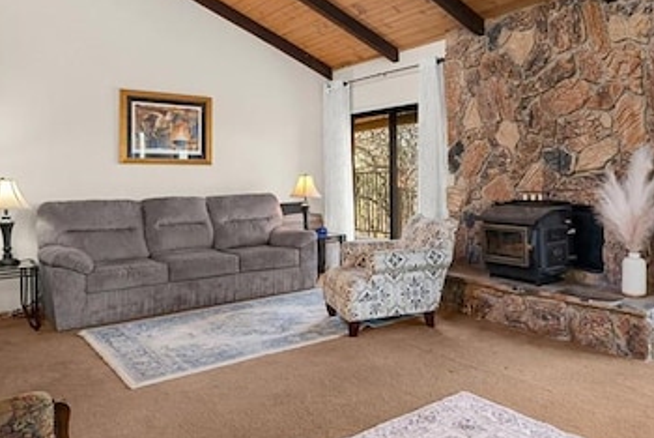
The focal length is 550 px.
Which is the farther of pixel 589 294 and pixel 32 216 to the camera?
pixel 32 216

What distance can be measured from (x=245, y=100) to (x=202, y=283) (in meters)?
2.22

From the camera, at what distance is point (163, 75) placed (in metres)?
5.75

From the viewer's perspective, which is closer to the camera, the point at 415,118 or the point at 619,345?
the point at 619,345

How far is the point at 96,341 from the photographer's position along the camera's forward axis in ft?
13.9

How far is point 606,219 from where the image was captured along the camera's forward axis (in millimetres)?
3700

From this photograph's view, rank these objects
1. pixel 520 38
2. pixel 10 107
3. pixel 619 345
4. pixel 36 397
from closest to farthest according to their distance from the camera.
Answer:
pixel 36 397, pixel 619 345, pixel 520 38, pixel 10 107

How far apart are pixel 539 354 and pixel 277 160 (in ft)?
13.0

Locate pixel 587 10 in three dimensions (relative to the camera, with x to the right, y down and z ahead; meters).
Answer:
(1.95, -1.56, 3.76)

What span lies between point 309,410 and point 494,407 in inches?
36.2

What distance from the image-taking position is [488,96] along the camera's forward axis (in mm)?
4631

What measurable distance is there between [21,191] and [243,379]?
10.1ft

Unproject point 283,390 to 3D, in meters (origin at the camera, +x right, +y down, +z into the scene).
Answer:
(-0.22, 0.91, 3.15)

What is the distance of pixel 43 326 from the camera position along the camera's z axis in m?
4.74

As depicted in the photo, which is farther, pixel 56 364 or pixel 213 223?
pixel 213 223

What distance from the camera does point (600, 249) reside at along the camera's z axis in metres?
3.89

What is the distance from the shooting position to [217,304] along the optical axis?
516cm

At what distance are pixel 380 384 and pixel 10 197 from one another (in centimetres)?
342

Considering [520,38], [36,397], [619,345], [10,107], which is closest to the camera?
[36,397]

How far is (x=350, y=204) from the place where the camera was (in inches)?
258

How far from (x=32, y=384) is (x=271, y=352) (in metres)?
1.34

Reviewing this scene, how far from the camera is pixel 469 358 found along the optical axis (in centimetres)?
346

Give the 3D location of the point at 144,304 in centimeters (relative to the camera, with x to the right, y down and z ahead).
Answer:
(-145, 67, 484)
